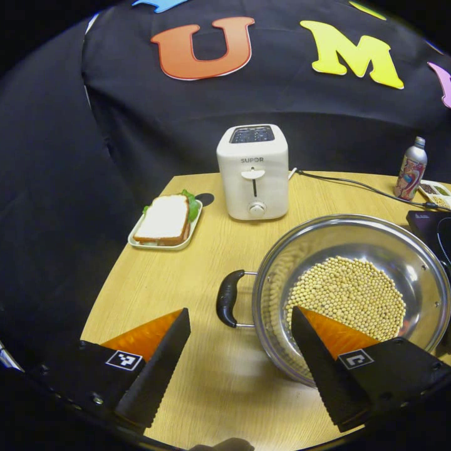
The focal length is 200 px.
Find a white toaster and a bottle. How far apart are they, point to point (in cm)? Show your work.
White toaster: at (252, 146), depth: about 28.3 cm
Bottle: at (405, 185), depth: about 34.0 cm
Difference across the image: about 35.8 cm
Depth difference = 34.0 - 28.3 = 5.7 cm
Distance = sqrt(difference across the image^2 + depth difference^2) = sqrt(35.8^2 + 5.7^2) = 36.3 cm
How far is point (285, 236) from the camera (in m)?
0.23
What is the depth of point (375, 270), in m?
0.24
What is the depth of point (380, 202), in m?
0.37
